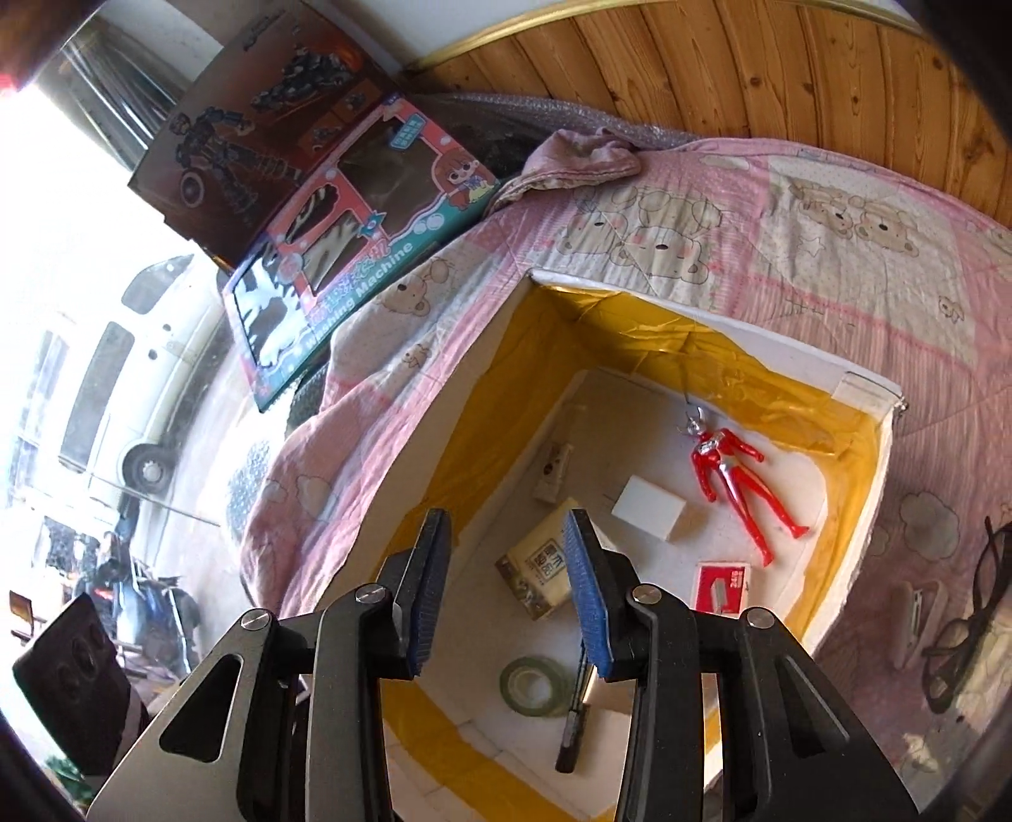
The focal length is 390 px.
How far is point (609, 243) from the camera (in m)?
0.373
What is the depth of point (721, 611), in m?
0.188
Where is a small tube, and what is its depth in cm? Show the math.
Pixel: (555, 472)
Edges: (543, 502), (575, 405)
Size in the image = √((575 - 543)² + (502 - 405)²) = 102 px
True size ≈ 8.2 cm
Depth = focal length · true size / size in the image = 390 · 8.2 / 102 = 31.4 cm
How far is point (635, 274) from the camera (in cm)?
34.1
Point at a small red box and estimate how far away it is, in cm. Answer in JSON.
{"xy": [723, 587], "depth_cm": 19.4}
